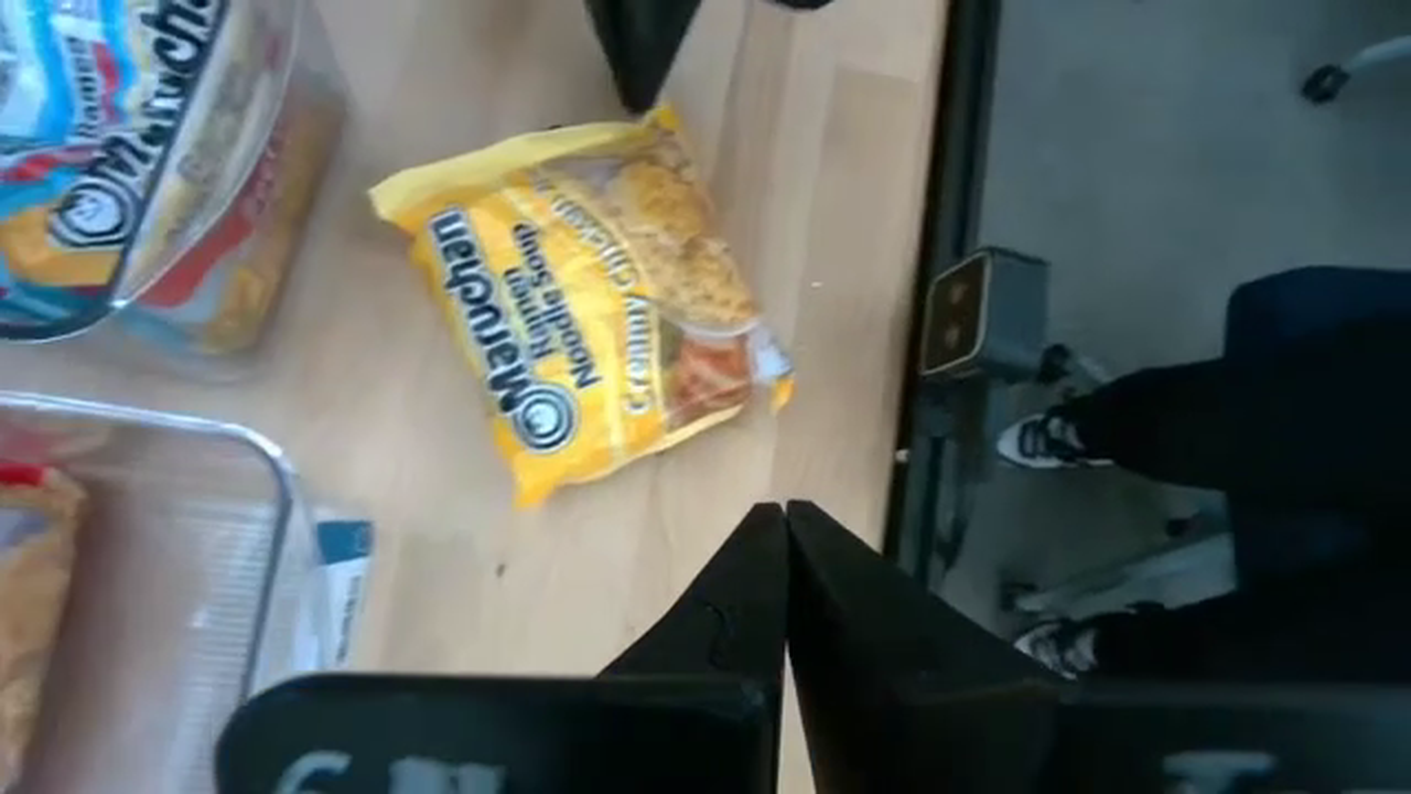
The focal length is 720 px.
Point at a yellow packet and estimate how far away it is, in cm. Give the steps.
Location: (569, 252)
Endpoints: (515, 139), (657, 450)
Size in pixels = √((657 − 515)² + (450 − 139)²) = 342 px
True size ≈ 12.8 cm
Distance = focal length × true size / size in pixels = 720 × 12.8 / 342 = 26.9 cm
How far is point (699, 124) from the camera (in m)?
0.316
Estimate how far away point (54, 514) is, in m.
0.231
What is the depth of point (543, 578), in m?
0.270
